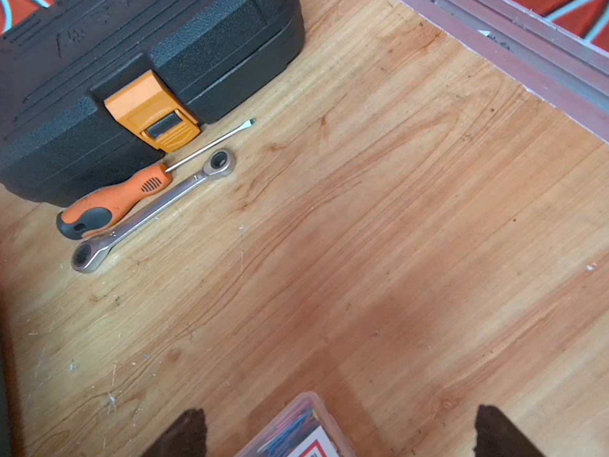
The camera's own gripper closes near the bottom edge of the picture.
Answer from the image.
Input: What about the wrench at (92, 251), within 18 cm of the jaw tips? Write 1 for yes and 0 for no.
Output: 0
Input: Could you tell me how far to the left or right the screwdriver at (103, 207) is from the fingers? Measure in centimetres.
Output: 17.1 left
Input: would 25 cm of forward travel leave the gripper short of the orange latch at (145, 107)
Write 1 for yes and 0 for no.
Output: 0
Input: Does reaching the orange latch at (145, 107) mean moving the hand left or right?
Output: left
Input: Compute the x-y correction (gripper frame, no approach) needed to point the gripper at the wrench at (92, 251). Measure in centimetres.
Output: 18.1 left and 4.0 down
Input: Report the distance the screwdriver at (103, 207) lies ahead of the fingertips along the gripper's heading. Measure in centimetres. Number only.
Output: 16.4
